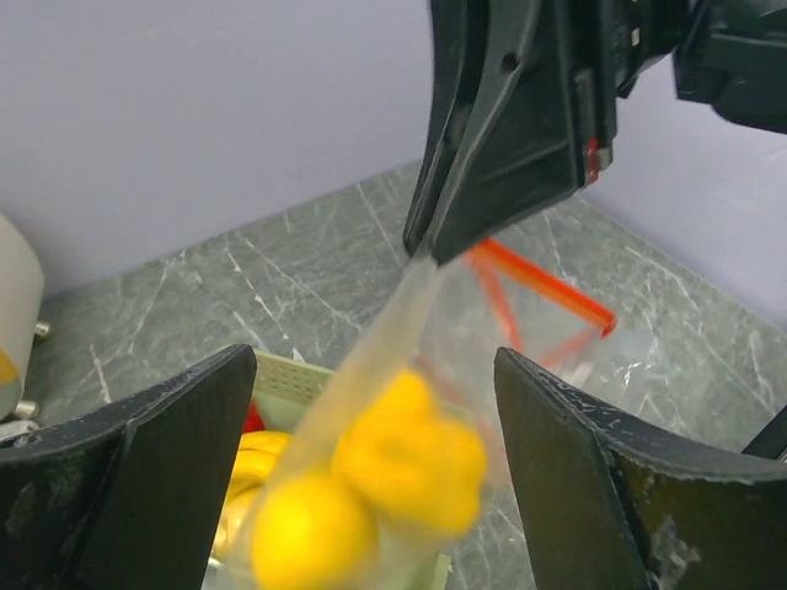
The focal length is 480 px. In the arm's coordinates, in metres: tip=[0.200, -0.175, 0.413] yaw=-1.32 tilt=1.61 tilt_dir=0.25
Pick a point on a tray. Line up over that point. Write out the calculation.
Tray: at (293, 375)
Going straight down, the gripper lands: below the image
Offset right in the image ~ -0.105 m
Offset up in the image ~ 0.216 m
Image right, in the arm's axes = (cos(yaw), sin(yaw)) = (cos(-1.32), sin(-1.32)) = (0.248, -0.969)
Image up, in the arm's axes = (-sin(yaw), cos(yaw)) = (0.969, 0.248)
Move = offset right * image right + offset up * image up = -0.105 * (0.248, -0.969) + 0.216 * (0.969, 0.248) = (0.183, 0.155) m
Goal = tip + move = (0.200, -0.175) + (0.183, 0.155) = (0.383, -0.020) m
Length of the move = sqrt(0.183**2 + 0.155**2) = 0.240 m
Lined up before the move (within 0.02 m)? 0.240 >= 0.02, so no
